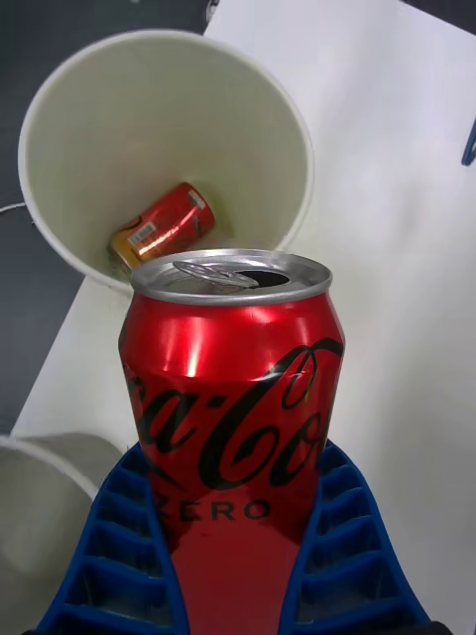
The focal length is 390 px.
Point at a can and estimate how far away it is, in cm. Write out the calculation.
Pixel: (182, 216)
Endpoints: (114, 267), (205, 200)
Size in the image = √((205 - 114)² + (267 - 200)²) = 113 px
Physical size ≈ 13.8 cm
Depth = focal length · physical size / size in the image = 390 · 13.8 / 113 = 47.6 cm
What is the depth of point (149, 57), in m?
0.324
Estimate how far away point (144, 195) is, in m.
0.481
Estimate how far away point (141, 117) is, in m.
0.374
